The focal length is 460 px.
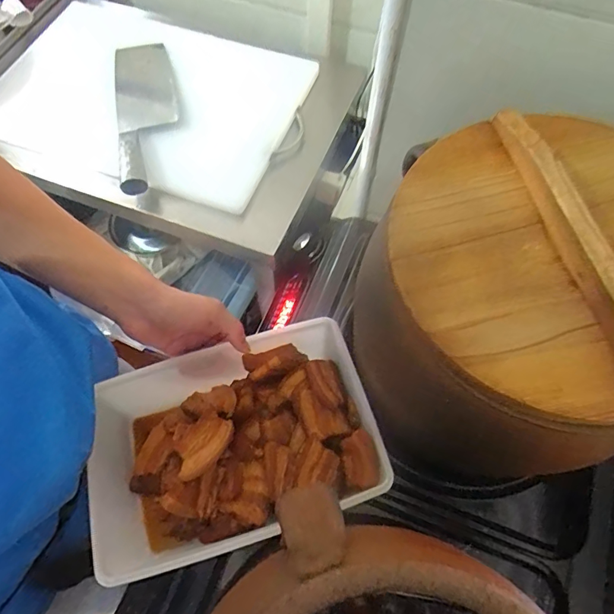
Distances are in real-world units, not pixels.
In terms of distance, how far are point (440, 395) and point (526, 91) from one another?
1.063 feet

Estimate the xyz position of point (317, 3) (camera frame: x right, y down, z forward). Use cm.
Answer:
(1.8, -53.0, 79.7)

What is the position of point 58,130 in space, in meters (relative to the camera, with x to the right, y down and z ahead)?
(-0.499, -0.354, 0.917)

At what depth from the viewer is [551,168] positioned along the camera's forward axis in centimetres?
30.6

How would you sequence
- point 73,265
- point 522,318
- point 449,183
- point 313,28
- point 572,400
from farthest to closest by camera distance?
point 313,28 > point 73,265 > point 449,183 > point 522,318 > point 572,400

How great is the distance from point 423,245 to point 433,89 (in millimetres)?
368

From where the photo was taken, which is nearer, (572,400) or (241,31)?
(572,400)

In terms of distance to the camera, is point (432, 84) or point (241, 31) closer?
point (432, 84)

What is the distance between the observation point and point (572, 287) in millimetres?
299

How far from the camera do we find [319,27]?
0.827 metres

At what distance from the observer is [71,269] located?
0.398 meters

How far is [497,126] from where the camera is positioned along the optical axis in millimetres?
347

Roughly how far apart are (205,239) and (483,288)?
442mm

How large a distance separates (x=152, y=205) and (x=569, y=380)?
0.598 meters

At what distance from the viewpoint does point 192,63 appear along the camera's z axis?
0.849m

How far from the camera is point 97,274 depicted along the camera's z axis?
1.319 feet

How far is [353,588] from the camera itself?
236 mm

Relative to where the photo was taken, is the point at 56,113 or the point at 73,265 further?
the point at 56,113

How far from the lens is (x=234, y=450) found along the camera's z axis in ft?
1.515

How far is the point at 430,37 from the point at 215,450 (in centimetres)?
48.3

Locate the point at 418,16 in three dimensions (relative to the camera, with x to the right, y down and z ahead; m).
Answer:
(0.117, -0.306, 0.482)

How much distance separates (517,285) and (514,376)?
0.210 feet

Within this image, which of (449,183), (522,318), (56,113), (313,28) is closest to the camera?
(522,318)
